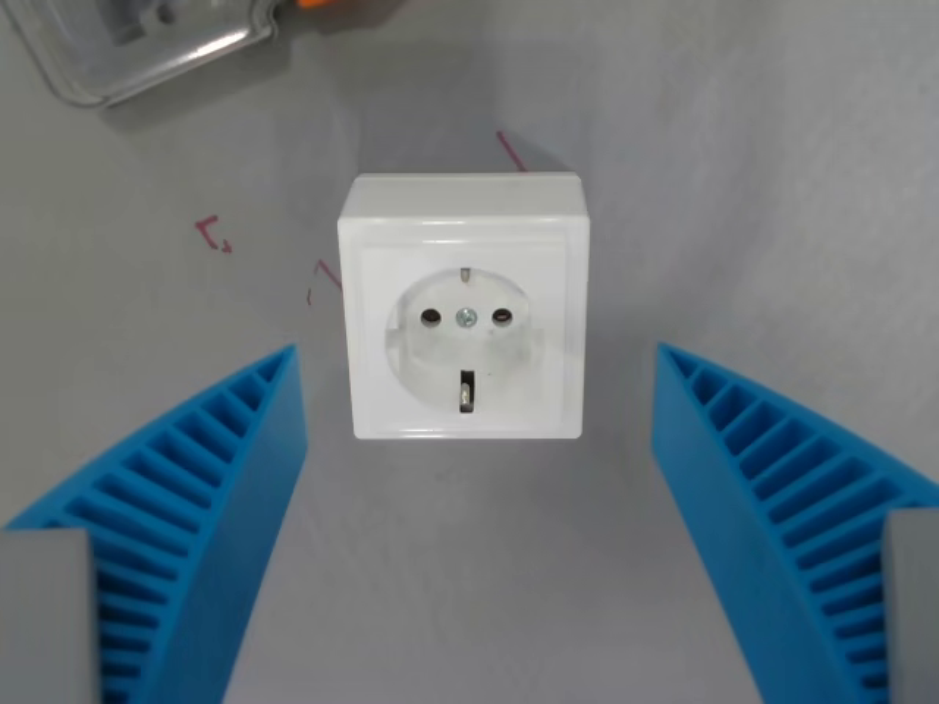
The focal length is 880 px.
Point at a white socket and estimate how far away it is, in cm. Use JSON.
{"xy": [464, 267], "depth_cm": 21.3}
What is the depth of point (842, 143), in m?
0.247
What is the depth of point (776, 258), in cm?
26.2
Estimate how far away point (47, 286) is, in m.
0.267
